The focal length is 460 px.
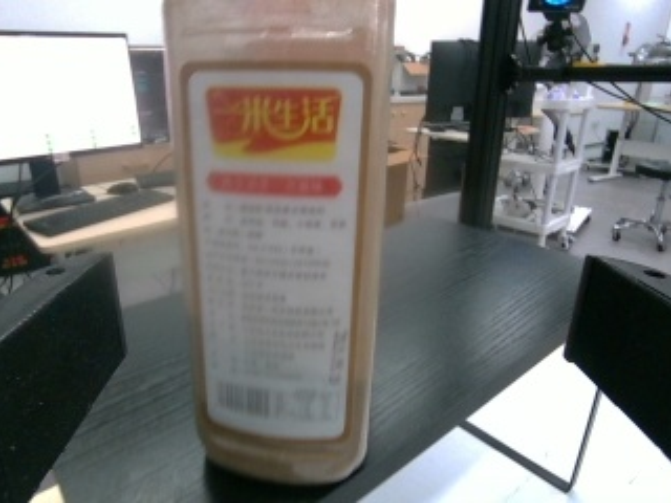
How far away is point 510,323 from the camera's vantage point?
298 mm

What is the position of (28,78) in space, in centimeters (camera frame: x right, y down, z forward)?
(-88.1, -49.8, 122.2)

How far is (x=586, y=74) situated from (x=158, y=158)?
153.5cm

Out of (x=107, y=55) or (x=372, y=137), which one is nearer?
(x=372, y=137)

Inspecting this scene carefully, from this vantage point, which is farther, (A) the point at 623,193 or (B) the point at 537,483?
(A) the point at 623,193

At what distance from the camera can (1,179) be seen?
2357 millimetres

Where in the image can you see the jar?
(277,242)

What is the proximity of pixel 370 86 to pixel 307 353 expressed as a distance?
0.086m

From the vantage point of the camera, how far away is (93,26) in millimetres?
2287

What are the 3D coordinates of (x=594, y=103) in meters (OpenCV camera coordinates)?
(1.329, -0.764, 2.451)

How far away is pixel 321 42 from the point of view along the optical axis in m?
0.124

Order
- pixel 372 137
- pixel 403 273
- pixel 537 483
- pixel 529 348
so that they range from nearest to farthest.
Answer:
pixel 372 137 < pixel 529 348 < pixel 403 273 < pixel 537 483

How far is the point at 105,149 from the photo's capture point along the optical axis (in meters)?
1.405

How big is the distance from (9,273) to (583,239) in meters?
3.274

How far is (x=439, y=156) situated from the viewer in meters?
2.384

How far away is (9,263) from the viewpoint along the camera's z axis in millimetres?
2180

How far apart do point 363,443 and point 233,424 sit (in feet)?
0.165

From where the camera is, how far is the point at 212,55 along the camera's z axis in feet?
0.415
